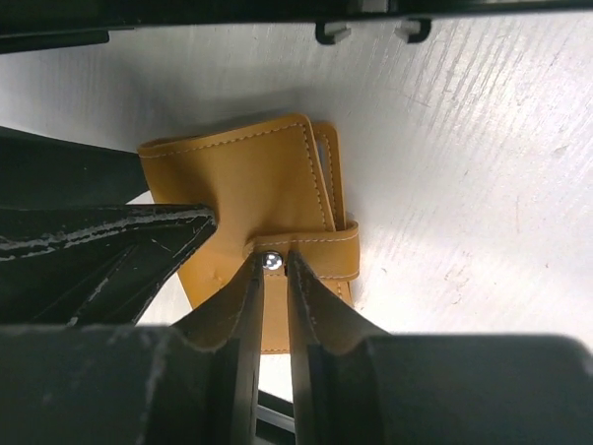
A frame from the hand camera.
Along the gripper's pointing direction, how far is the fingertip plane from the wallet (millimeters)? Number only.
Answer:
27
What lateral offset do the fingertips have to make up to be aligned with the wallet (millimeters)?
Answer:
left by 2
